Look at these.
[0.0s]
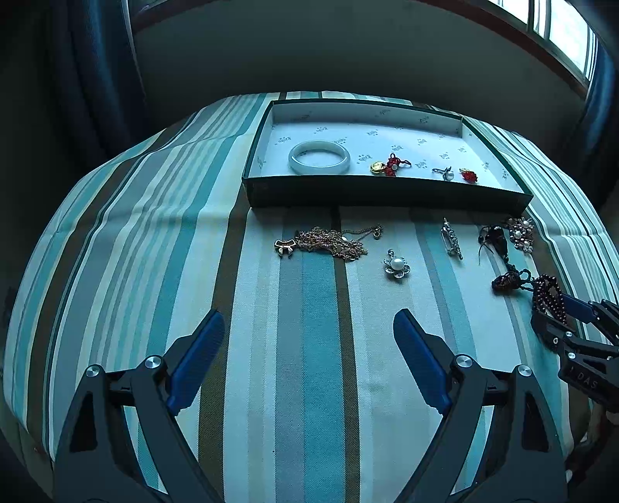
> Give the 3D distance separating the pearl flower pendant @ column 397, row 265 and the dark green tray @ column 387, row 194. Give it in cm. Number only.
7.0
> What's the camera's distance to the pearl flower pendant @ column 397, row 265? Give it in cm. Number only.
17.1
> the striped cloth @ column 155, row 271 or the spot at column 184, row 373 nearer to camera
spot at column 184, row 373
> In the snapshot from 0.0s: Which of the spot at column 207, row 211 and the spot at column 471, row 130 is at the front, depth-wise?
spot at column 207, row 211
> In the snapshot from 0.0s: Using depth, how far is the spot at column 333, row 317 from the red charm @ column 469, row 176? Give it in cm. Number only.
24.5
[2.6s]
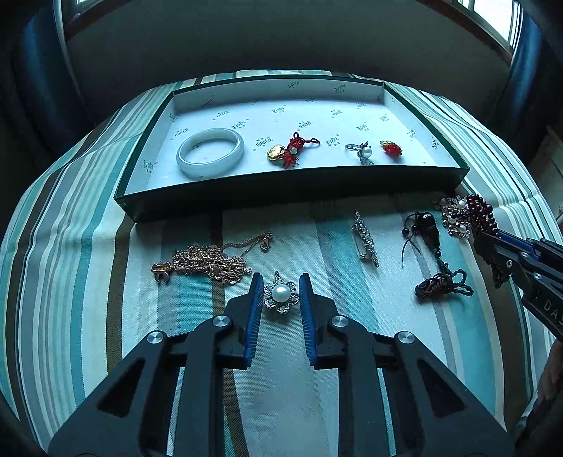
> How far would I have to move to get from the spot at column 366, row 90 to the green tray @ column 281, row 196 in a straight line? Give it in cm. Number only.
26.4
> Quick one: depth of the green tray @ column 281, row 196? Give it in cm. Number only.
16.0
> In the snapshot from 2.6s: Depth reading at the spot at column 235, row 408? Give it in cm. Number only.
9.1
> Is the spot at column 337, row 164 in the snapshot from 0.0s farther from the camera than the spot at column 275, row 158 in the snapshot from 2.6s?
Yes.
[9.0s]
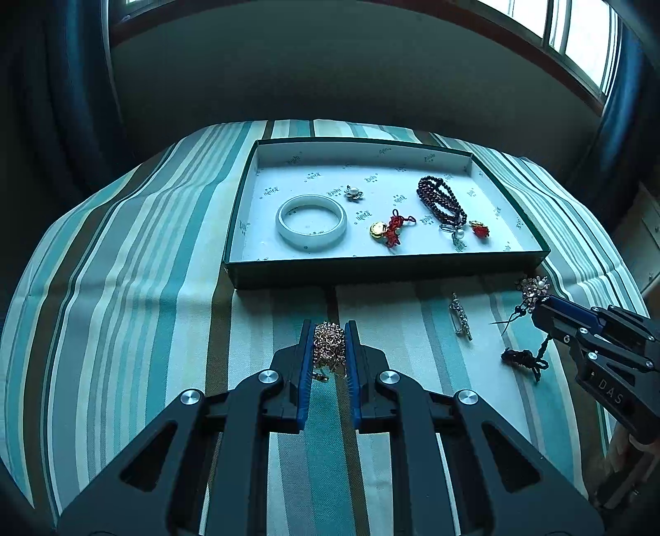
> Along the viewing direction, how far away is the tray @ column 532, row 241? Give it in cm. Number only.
23.5
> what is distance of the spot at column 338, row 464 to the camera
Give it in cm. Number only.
12.3
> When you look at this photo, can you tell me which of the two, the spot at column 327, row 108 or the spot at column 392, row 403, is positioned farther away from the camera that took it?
spot at column 327, row 108
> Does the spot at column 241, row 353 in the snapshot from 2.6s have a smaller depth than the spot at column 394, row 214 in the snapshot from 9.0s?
Yes.
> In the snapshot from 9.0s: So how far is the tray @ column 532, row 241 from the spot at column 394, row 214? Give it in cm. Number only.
18.1
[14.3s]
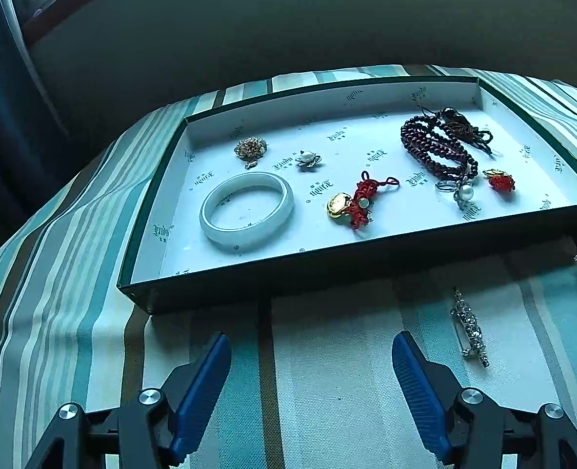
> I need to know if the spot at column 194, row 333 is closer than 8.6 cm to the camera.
No.
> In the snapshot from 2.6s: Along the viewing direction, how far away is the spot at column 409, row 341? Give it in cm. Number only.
6.2
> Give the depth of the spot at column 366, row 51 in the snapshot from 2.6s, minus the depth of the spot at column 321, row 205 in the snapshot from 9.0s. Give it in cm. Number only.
19.4
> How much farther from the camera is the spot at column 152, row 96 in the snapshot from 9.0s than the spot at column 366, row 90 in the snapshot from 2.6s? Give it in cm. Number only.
22.7
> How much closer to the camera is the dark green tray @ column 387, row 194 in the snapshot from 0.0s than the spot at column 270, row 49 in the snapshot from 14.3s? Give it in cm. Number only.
41.3
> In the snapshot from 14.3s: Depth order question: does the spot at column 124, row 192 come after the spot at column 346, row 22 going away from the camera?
No.
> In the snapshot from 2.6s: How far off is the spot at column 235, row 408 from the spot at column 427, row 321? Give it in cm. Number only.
13.8
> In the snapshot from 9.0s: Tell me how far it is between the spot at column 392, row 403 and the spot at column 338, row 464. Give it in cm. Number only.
10.1
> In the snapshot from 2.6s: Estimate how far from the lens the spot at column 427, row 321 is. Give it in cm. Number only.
11.8
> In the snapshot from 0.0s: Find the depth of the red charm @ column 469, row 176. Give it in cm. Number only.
23.9
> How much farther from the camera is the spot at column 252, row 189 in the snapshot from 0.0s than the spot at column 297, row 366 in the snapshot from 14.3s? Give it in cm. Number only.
5.9
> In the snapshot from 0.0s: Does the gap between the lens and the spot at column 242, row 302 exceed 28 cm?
No.
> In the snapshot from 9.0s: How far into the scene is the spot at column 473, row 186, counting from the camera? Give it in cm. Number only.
33.0
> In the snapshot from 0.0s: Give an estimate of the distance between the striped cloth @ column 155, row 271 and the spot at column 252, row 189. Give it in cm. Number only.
11.3
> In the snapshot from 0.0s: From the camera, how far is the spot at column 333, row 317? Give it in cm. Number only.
15.5
